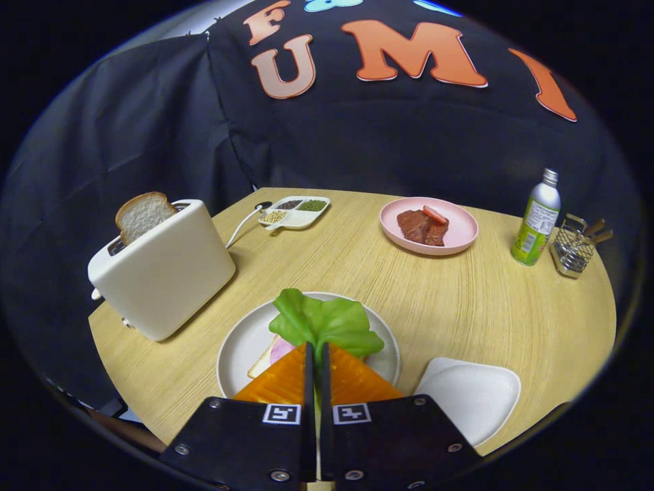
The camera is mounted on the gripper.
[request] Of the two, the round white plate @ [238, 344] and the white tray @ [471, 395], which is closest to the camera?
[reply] white tray
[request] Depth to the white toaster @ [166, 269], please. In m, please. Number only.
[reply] 0.244
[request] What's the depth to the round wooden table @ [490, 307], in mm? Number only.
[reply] 246
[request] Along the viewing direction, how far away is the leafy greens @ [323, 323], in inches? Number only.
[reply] 6.0
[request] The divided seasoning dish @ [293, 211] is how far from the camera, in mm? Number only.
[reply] 541
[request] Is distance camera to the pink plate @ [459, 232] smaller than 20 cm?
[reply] No
